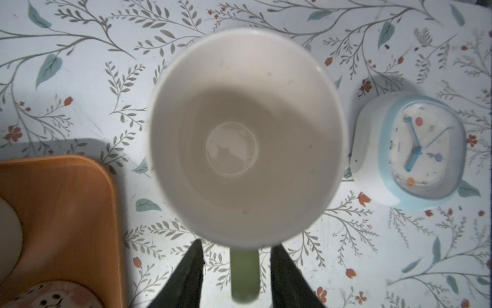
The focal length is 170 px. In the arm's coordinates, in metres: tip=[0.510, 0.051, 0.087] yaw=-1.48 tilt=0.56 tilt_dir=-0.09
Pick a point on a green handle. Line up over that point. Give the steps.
Green handle: at (245, 275)
Going straight down, the gripper lands at: (235, 248)
Offset right in the image: about 0.003 m
Offset up in the image: about -0.003 m
Image right, in the arm's axes = (cos(yaw), sin(yaw)) = (cos(-1.48), sin(-1.48)) = (0.091, -0.996)
Image up, in the arm's axes = (-sin(yaw), cos(yaw)) = (0.996, 0.091)
Move = offset right * image right + offset up * image up = 0.003 * (0.091, -0.996) + (-0.003) * (0.996, 0.091) = (-0.003, -0.003) m
Target = tip + move = (0.510, 0.051) + (-0.003, -0.003) = (0.507, 0.048) m
Length of the move = sqrt((-0.003)^2 + (-0.003)^2) = 0.004 m
Lined up already (within 0.02 m)? 0.004 < 0.02, so yes
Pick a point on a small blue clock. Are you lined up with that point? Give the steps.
Small blue clock: at (415, 149)
Going straight down, the gripper lands at: (235, 248)
Offset right in the image: about 0.173 m
Offset up in the image: about 0.057 m
Image right, in the arm's axes = (cos(yaw), sin(yaw)) = (cos(-1.48), sin(-1.48)) = (0.091, -0.996)
Image up, in the arm's axes = (-sin(yaw), cos(yaw)) = (0.996, 0.091)
Move = offset right * image right + offset up * image up = 0.173 * (0.091, -0.996) + 0.057 * (0.996, 0.091) = (0.073, -0.167) m
Target = tip + move = (0.510, 0.051) + (0.073, -0.167) = (0.583, -0.116) m
Length of the move = sqrt(0.073^2 + (-0.167)^2) = 0.182 m
Lined up (within 0.02 m)? 0.182 >= 0.02, so no
